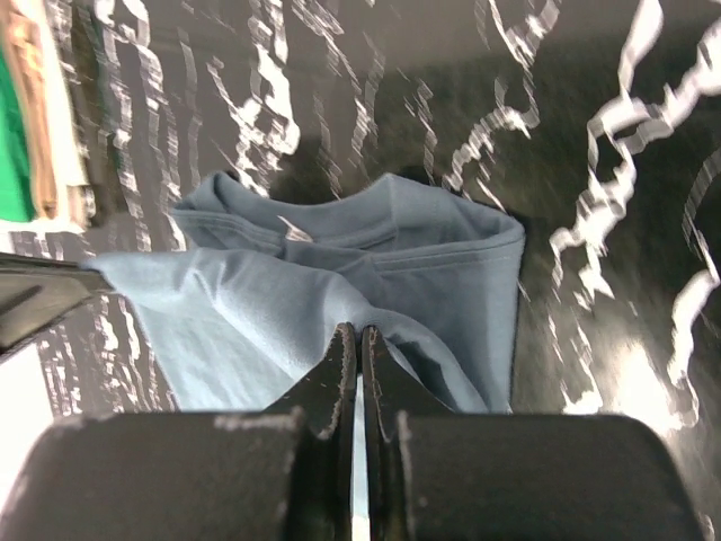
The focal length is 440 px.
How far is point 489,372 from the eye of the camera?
0.224 metres

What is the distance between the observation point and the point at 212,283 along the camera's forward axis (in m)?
0.203

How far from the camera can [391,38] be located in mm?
227

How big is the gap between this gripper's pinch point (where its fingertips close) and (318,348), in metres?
0.033

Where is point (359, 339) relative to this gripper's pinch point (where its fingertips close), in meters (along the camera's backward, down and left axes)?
(0.016, 0.000, 0.000)

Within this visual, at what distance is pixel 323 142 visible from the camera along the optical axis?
0.267m

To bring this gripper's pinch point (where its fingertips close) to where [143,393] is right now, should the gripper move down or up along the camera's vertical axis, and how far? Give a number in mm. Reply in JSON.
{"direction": "down", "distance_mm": 111}

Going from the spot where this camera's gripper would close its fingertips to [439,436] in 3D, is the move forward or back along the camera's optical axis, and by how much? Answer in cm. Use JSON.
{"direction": "back", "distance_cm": 11.6}

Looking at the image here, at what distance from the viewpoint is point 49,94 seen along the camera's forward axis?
0.417 metres

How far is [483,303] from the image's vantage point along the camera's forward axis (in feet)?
0.708

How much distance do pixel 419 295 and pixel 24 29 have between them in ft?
1.485

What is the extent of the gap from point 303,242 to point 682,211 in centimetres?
18.6

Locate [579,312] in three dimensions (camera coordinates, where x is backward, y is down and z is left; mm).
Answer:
(-207, 18, -101)

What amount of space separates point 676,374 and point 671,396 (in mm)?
11

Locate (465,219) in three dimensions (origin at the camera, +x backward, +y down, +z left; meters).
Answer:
(-0.219, -0.028, -0.050)

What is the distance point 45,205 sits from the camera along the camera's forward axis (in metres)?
0.427

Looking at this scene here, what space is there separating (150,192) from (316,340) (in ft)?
0.926

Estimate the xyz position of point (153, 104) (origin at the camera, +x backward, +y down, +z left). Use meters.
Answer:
(-0.352, -0.137, 0.170)

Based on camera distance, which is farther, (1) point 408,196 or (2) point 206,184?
(2) point 206,184

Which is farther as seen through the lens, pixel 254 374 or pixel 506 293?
pixel 254 374

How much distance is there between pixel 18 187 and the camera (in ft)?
1.371

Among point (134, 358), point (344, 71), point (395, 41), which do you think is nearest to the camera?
point (395, 41)

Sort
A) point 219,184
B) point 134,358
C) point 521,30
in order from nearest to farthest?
point 521,30
point 219,184
point 134,358

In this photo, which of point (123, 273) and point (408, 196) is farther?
point (123, 273)

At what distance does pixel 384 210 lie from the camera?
23.6 centimetres

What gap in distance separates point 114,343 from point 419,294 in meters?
0.414

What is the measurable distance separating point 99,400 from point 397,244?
1.671 feet
